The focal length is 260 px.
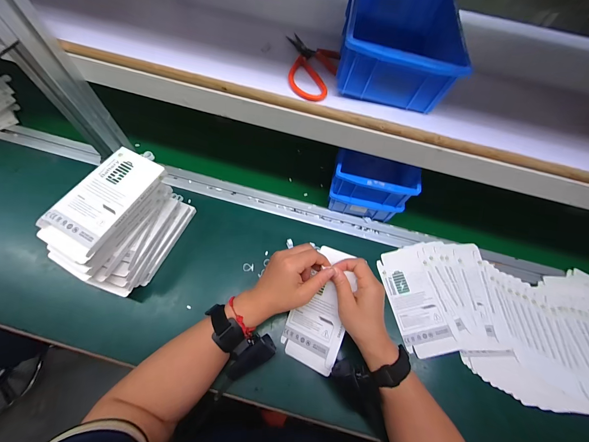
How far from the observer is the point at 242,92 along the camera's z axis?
0.330m

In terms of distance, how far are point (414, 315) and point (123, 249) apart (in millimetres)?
462

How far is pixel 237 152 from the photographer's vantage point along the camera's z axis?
667mm

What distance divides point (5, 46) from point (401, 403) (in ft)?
2.012

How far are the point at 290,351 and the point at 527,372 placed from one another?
1.186 feet

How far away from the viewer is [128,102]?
51.2 cm

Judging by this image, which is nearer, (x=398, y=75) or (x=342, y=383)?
(x=398, y=75)

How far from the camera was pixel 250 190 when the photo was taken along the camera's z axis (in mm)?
534

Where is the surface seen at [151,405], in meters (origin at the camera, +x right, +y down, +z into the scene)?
(-0.170, 0.220, 0.312)

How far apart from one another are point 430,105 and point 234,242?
372 millimetres

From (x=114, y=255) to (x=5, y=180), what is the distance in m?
0.339

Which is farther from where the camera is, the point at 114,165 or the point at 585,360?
the point at 585,360

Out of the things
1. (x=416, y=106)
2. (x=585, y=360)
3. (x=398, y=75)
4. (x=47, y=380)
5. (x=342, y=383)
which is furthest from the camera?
(x=47, y=380)

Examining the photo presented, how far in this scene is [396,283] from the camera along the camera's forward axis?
1.504 ft

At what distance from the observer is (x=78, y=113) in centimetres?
38.0

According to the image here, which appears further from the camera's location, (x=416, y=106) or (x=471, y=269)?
(x=471, y=269)

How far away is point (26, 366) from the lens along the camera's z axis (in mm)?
839

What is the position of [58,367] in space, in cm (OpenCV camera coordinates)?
(-81.1, 50.2, 90.1)

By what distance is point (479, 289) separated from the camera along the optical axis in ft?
1.477

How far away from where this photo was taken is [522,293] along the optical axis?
45.1 centimetres

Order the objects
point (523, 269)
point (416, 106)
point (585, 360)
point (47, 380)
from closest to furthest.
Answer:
point (416, 106) < point (585, 360) < point (523, 269) < point (47, 380)

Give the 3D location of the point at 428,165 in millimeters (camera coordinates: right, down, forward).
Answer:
(354, -146, 691)

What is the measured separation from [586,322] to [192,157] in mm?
812
